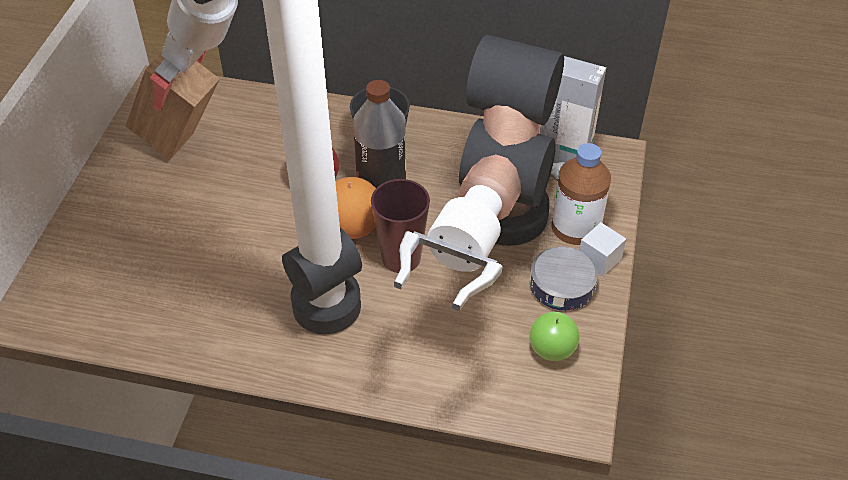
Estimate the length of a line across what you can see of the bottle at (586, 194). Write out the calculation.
Actual span ≈ 6.5 cm
Opposite edges: (556, 190), (606, 197)
Span in the image = √((606 − 556)² + (197 − 190)²) = 50 px
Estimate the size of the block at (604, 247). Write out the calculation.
Actual span ≈ 5.4 cm
Opposite edges: (590, 231), (617, 262)
Span in the image = √((617 − 590)² + (262 − 231)²) = 41 px
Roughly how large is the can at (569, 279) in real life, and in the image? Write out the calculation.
Actual span ≈ 8.5 cm
Opposite edges: (530, 279), (597, 279)
Span in the image = 597 − 530 = 67 px
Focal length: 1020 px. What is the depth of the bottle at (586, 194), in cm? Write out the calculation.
Distance = focal length × actual span / span in the image = 1020 × 6.5 / 50 = 132.6 cm
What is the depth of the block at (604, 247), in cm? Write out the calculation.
Distance = focal length × actual span / span in the image = 1020 × 5.4 / 41 = 134.3 cm
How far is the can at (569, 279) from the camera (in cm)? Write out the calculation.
Distance = focal length × actual span / span in the image = 1020 × 8.5 / 67 = 129.4 cm
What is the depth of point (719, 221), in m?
2.43
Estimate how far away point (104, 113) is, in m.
1.51
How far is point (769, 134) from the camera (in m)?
2.63
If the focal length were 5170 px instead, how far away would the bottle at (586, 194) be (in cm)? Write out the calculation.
Distance = focal length × actual span / span in the image = 5170 × 6.5 / 50 = 672.1 cm
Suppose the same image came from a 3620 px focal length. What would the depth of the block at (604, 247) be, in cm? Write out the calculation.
Distance = focal length × actual span / span in the image = 3620 × 5.4 / 41 = 476.8 cm
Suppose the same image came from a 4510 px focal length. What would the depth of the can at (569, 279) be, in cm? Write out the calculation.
Distance = focal length × actual span / span in the image = 4510 × 8.5 / 67 = 572.2 cm
